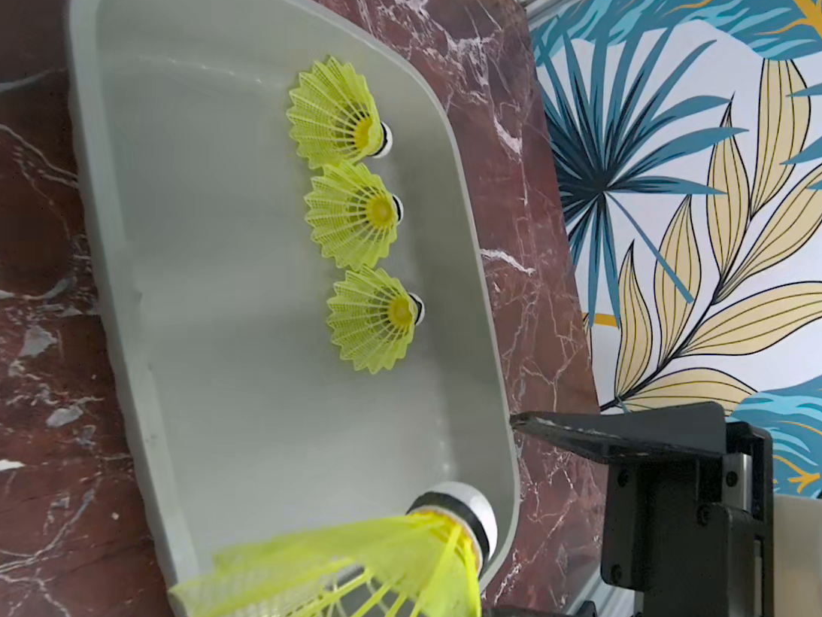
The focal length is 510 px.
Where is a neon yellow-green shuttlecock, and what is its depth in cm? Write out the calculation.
Location: (338, 132)
Edges: (290, 132), (373, 99)
Size in the image = √((373 - 290)² + (132 - 99)²) = 89 px
Physical size ≈ 6.0 cm
Depth = focal length × physical size / size in the image = 510 × 6.0 / 89 = 34.4 cm
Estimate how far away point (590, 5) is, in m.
0.72
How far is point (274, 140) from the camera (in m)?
0.33
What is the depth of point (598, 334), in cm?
78.2
